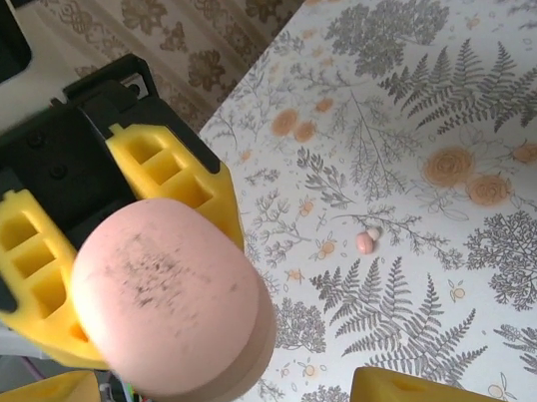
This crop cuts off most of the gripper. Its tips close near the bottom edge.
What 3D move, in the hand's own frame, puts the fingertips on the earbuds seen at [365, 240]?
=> 135 mm right, 82 mm down and 255 mm forward
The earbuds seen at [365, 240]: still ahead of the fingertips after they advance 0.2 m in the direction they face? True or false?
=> true
